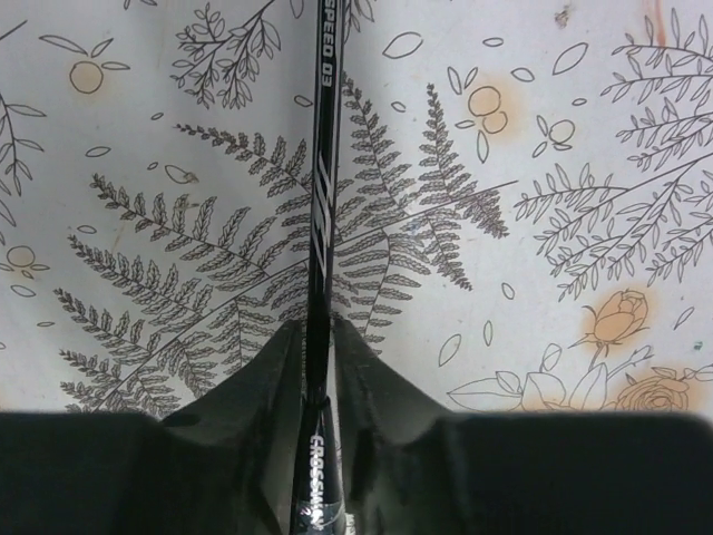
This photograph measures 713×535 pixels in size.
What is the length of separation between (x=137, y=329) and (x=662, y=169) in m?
0.164

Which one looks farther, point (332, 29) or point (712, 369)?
point (712, 369)

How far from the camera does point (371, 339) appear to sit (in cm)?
15.4

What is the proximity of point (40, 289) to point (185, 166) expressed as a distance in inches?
2.32

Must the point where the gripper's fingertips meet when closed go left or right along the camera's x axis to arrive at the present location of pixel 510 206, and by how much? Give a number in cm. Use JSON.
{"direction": "right", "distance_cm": 5.7}

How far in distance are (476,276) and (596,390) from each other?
0.205 ft

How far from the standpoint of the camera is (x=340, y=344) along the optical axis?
121 mm

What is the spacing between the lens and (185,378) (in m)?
0.152

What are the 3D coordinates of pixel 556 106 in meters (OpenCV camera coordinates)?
(0.055, -0.044, 0.137)

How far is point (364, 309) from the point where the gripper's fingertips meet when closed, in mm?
16

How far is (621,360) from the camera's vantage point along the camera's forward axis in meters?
0.167

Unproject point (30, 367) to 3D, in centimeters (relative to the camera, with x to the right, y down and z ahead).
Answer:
(-10.4, 3.2, 14.5)

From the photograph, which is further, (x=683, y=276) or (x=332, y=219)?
(x=683, y=276)

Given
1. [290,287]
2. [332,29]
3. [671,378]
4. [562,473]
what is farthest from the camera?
[671,378]

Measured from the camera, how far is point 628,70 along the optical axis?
136 mm

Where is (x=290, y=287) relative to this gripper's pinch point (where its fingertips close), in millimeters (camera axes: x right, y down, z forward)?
(-8, -14, -3)

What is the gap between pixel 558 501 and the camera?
0.100 ft

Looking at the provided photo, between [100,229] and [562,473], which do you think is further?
[100,229]

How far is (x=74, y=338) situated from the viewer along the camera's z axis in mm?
143

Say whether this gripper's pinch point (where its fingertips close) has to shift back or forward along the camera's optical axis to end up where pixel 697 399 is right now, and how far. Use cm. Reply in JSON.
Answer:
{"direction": "forward", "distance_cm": 2.7}

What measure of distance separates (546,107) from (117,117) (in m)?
0.117

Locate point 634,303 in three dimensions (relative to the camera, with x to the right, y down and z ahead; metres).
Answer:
(0.088, 0.012, 0.160)

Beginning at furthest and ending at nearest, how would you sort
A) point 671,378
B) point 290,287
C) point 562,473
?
point 671,378 > point 290,287 > point 562,473

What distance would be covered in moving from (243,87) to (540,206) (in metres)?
0.091

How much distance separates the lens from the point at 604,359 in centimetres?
16.6

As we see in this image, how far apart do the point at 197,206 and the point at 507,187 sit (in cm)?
8.9

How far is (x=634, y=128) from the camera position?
141 millimetres
